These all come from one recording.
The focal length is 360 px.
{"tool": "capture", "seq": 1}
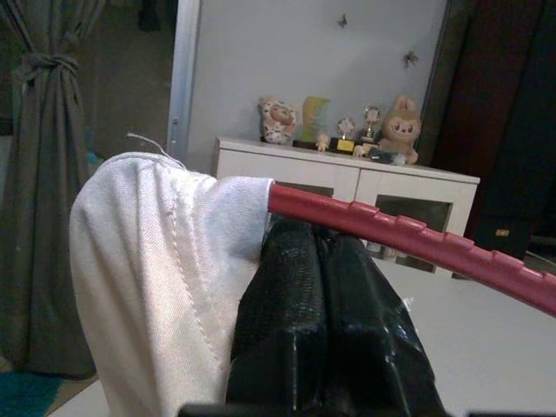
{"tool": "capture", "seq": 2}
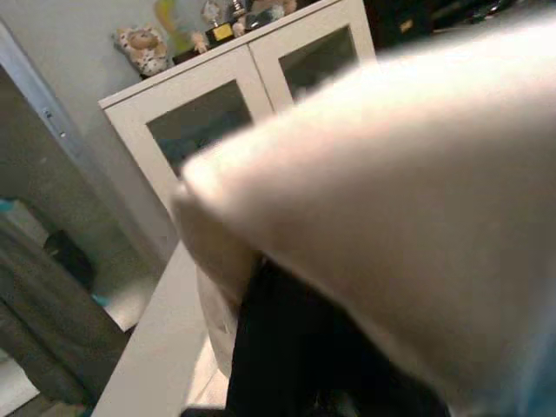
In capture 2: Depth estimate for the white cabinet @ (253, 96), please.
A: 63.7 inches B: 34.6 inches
B
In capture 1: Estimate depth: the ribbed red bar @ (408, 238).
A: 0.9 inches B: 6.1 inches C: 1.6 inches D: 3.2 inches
D
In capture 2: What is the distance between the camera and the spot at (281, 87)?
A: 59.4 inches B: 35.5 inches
B
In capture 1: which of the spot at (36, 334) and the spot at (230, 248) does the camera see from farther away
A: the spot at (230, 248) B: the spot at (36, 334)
B
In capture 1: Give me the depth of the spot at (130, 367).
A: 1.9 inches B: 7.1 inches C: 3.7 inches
C
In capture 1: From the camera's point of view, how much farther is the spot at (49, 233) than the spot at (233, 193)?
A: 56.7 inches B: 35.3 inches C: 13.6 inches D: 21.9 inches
B
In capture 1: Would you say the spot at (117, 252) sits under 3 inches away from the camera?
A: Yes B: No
B
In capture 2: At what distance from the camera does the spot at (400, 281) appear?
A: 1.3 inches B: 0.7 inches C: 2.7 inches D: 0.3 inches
C
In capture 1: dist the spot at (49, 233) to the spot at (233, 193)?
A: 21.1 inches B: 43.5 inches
B
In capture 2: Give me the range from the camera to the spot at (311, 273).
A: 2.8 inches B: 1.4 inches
A
